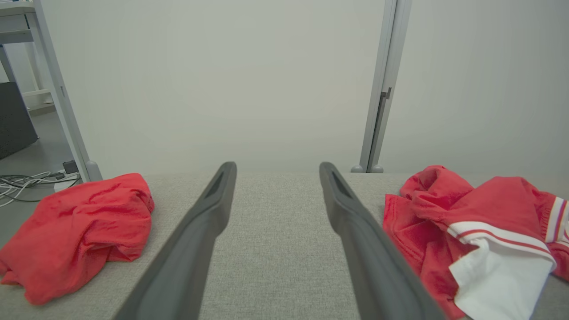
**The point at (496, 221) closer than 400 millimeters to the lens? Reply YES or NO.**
YES.

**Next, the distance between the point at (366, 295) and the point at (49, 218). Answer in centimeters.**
Approx. 36.2 centimeters.

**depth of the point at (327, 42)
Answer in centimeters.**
Approx. 59.8 centimeters.

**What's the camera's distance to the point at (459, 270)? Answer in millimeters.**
Approx. 184 millimeters.

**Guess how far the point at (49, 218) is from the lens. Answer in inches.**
Approx. 9.7 inches.

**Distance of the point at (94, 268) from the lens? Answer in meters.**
Approx. 0.227 meters.

